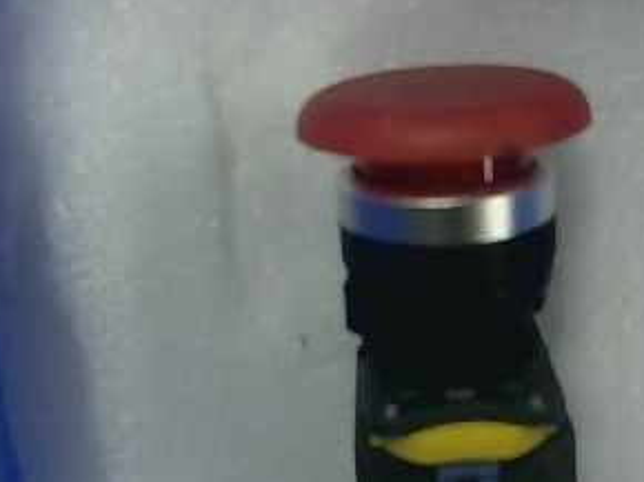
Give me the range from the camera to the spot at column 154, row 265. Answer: The camera sees the spot at column 154, row 265 at a depth of 16.6 cm.
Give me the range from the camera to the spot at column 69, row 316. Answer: The camera sees the spot at column 69, row 316 at a depth of 16.9 cm.
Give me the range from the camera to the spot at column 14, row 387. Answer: The camera sees the spot at column 14, row 387 at a depth of 17.4 cm.
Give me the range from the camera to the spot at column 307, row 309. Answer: The camera sees the spot at column 307, row 309 at a depth of 16.7 cm.
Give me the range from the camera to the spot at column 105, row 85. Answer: The camera sees the spot at column 105, row 85 at a depth of 15.8 cm.
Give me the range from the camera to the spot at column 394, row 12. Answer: The camera sees the spot at column 394, row 12 at a depth of 15.2 cm.
